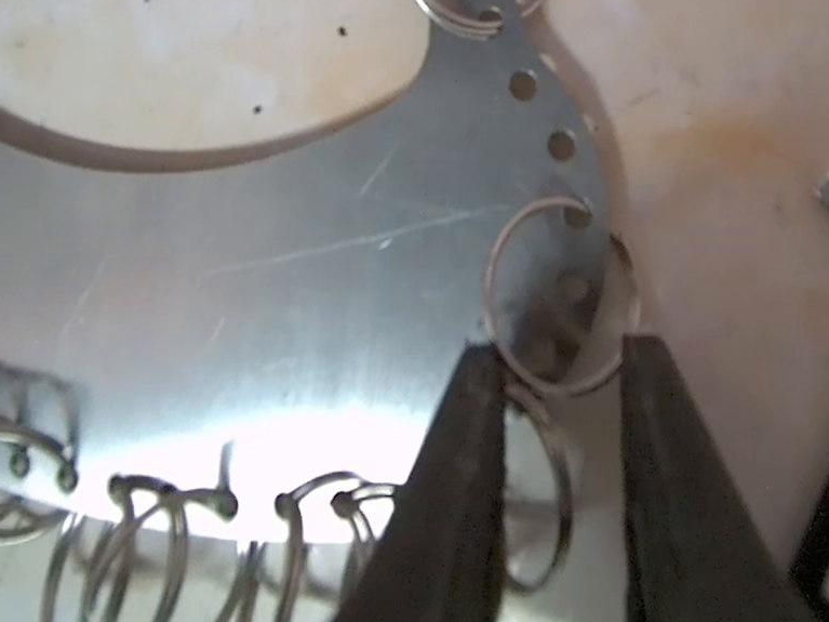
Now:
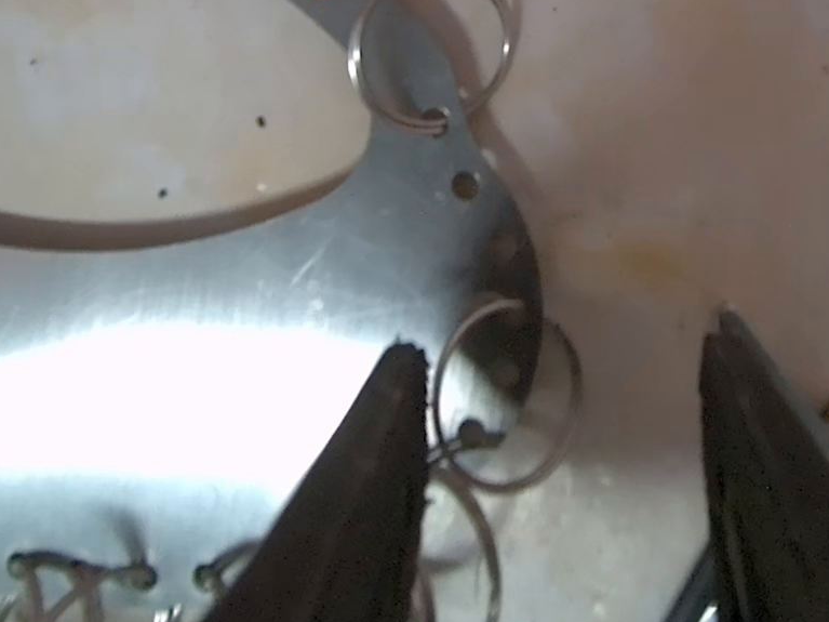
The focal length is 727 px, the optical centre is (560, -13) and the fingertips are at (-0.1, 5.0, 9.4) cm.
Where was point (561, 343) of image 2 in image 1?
[622, 259]
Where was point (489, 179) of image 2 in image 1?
[546, 78]
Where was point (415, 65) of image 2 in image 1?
out of view
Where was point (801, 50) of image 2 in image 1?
out of view
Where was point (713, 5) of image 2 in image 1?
out of view
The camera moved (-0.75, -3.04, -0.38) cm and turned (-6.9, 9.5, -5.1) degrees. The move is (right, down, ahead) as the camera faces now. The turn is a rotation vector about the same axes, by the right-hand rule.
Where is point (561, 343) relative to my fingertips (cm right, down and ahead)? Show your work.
In image 1: (622, 259)
Lens distortion: small
Without the rotation = (622, 259) rotated by (6.9, -9.5, 5.1) degrees = (481, 162)
Shift in y = 162 − 343 = -181 px
Pixels from centre = 162 − (-13) = 175 px
Depth = (focal length × move down − pixels from centre × move ahead) / shift = (727 × (-3.04) − 175 × (-0.38)) / (-181) = (-2210.08 − (-66.5)) / (-181) = -2143.58 / (-181) = 11.8 cm
Right of the camera ≈ 0.0 cm
Down from the camera ≈ 5.4 cm
Offset = (right, down, depth) − fingertips = (0.0, 5.4, 11.8) − (-0.1, 5.0, 9.4) = (0.1, 0.4, 2.4) cm
If I closed now, would that point be between the fingertips? no
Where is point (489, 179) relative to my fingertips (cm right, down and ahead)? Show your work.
In image 1: (546, 78)
Lens distortion: small
Without the rotation = (546, 78) rotated by (6.9, -9.5, 5.1) degrees = (420, -16)
Shift in y = -16 − 179 = -195 px
Pixels from centre = -16 − (-13) = -3 px
Depth = (focal length × move down − pixels from centre × move ahead) / shift = (727 × (-3.04) − (-3) × (-0.38)) / (-195) = (-2210.08 − 1.14) / (-195) = -2211.22 / (-195) = 11.3 cm
Right of the camera ≈ -1.1 cm
Down from the camera ≈ 2.8 cm
Offset = (right, down, depth) − fingertips = (-1.1, 2.8, 11.3) − (-0.1, 5.0, 9.4) = (-1.0, -2.2, 1.9) cm
If I closed now, would that point be between the fingertips? no
